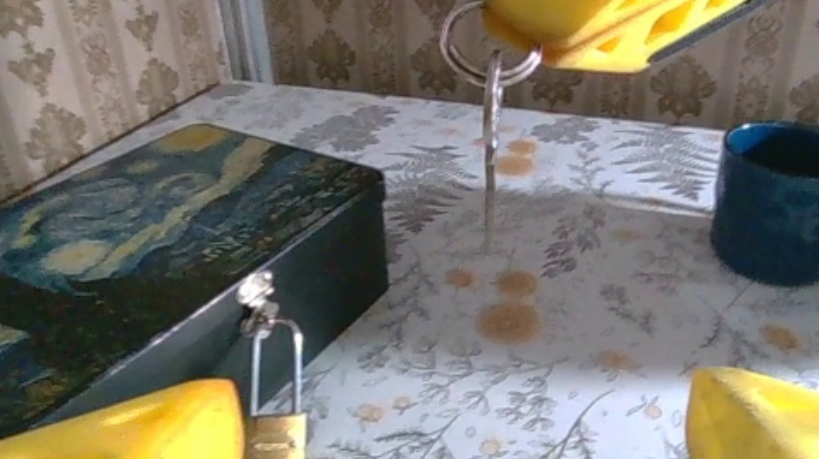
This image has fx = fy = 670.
Operator: With x increasing to the right across the image, is the x-coordinate of the dark blue cup greater than that of the padlock?
Robot: yes
Operator: If I drag the padlock straight toward the dark blue cup, which way does it move in the image, left or right?
Robot: right
Operator: To drop the dark blue starry-night box at (119, 248) out of the shot soonest, which way should the camera pan, left or right?
Robot: right
Operator: Someone who gets it wrong says the hasp is on which side of the gripper in the camera view, left or right?
Robot: right
Operator: Rotate the picture 90 degrees clockwise: which edge, bottom or top, is the hasp now closer to?
Robot: top
Operator: One statement says the dark blue starry-night box at (119, 248) is right of the image centre; another says it is left. Which should be accepted, the first or the second?
Robot: the second
